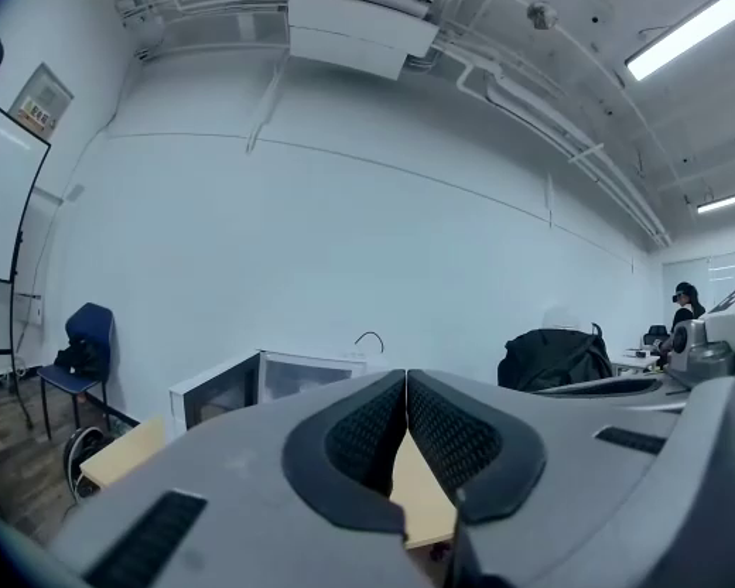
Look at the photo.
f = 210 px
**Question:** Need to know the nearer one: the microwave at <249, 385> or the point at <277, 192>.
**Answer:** the microwave at <249, 385>

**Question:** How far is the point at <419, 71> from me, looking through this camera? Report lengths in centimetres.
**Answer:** approximately 109.1cm

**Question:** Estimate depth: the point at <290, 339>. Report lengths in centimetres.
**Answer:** approximately 113.1cm

